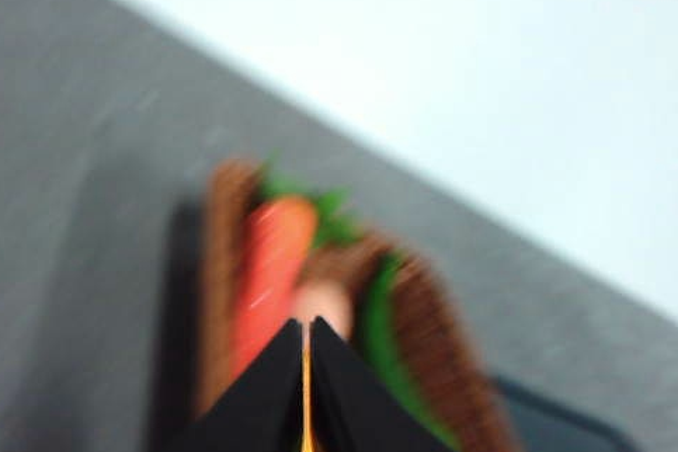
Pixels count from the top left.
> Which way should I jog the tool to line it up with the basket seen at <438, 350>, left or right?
right
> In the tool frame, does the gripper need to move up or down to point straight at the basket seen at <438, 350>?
down
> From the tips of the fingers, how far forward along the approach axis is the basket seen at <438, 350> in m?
0.253
